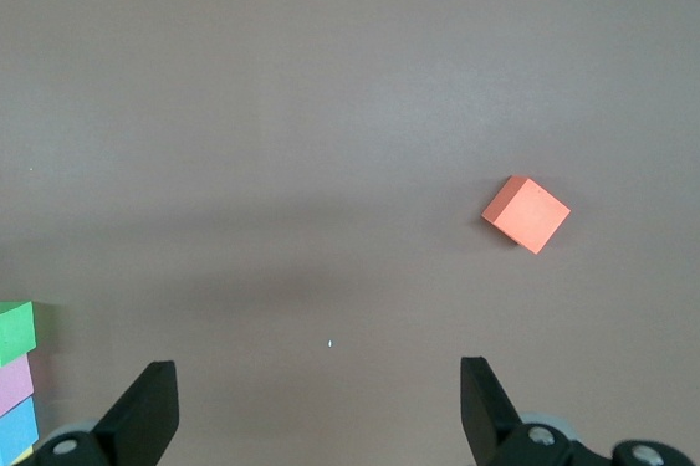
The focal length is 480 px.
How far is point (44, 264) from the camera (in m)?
0.606
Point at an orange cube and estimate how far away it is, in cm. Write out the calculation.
Position in the image: (524, 209)
Endpoints: (499, 192), (552, 233)
Span in the image = √((552 − 499)² + (233 − 192)²) = 67 px
True span ≈ 7.4 cm
Depth = focal length × true span / span in the image = 480 × 7.4 / 67 = 53.0 cm
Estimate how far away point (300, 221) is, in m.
0.591
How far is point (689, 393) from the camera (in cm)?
59.1
